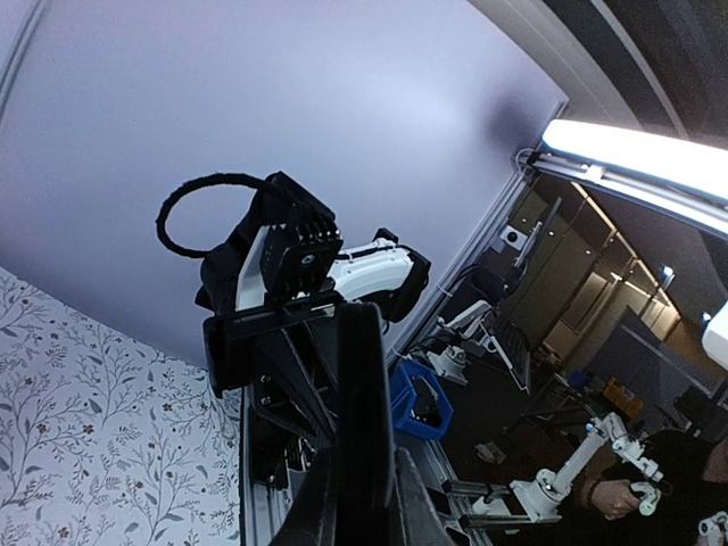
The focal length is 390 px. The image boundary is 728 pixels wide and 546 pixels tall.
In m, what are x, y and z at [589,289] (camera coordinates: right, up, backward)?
(3.007, -0.284, -4.480)

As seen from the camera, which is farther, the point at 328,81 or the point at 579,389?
the point at 579,389

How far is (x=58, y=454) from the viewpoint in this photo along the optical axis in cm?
37.7

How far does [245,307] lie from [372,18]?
0.62 metres

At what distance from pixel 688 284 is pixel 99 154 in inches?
219.20

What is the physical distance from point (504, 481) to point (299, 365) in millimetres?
2823

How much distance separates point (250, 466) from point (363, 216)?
1.674 feet

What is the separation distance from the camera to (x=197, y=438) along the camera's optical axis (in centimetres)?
57.8

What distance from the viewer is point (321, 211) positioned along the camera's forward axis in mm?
202

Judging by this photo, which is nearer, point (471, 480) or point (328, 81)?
point (328, 81)

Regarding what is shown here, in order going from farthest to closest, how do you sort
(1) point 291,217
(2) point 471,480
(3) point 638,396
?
(3) point 638,396, (2) point 471,480, (1) point 291,217

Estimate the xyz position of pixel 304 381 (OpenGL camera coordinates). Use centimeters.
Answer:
(-3.1, -6.3, -20.8)

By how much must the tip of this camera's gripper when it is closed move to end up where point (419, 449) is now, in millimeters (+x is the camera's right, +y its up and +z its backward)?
(153, -424, -838)

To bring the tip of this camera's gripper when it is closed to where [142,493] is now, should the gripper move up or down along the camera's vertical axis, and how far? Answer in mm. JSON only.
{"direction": "down", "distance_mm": 264}

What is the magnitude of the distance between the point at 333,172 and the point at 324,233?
21.13 inches

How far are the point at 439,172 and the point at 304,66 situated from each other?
1.101 feet

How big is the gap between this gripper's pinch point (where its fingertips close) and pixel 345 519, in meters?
0.03

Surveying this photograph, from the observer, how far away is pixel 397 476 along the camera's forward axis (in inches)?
3.06

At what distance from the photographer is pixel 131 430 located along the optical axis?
0.50 m

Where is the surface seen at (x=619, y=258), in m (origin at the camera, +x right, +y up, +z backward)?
(3.481, 0.122, -4.425)

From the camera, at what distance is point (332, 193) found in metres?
0.72

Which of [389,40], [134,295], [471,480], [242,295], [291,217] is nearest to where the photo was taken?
[291,217]

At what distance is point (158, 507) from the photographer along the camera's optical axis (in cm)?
41.7

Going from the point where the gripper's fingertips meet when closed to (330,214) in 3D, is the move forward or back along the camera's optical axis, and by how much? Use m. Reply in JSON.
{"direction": "forward", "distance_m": 0.110}

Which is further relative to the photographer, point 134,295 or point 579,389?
point 579,389

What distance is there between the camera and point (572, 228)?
4108 mm

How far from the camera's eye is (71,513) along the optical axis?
0.32 m
